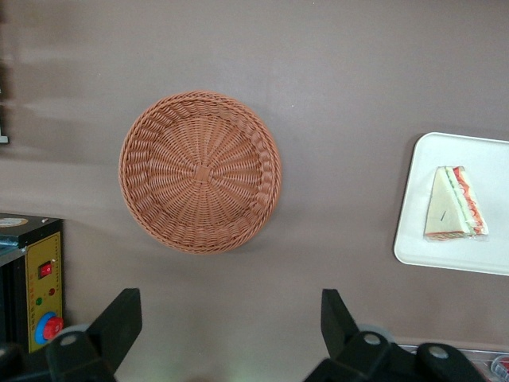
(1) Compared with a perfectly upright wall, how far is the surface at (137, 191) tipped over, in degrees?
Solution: 32
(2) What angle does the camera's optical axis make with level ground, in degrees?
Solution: 80
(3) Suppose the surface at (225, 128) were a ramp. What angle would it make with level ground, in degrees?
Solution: 1
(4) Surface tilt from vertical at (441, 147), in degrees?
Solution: 89
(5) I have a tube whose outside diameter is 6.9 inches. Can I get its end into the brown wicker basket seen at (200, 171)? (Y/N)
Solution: Y.
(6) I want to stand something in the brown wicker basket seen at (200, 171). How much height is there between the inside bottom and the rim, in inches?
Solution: 1.7
